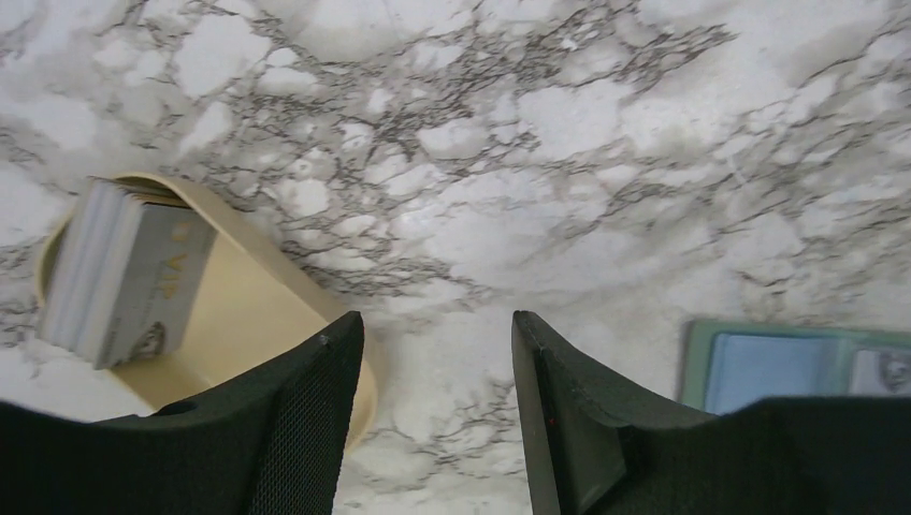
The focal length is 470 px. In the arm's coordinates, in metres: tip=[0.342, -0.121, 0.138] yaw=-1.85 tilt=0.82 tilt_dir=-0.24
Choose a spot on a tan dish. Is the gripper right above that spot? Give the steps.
Tan dish: pixel (263, 308)
Going straight down, the gripper lands at: (453, 283)
Gap right in the image ~ -0.114 m
Gap up in the image ~ -0.015 m
Image right, in the arm's axes = (cos(yaw), sin(yaw)) = (cos(-1.85), sin(-1.85)) = (-0.276, -0.961)
Image up, in the arm's axes = (-sin(yaw), cos(yaw)) = (0.961, -0.276)
Move = gap right * image right + gap up * image up = -0.114 * (-0.276, -0.961) + (-0.015) * (0.961, -0.276) = (0.017, 0.114) m
Goal = tip + move = (0.342, -0.121) + (0.017, 0.114) = (0.359, -0.007) m
Distance to move = sqrt(0.017**2 + 0.114**2) = 0.115 m
Lined up (within 0.02 m)? 0.115 >= 0.02, so no
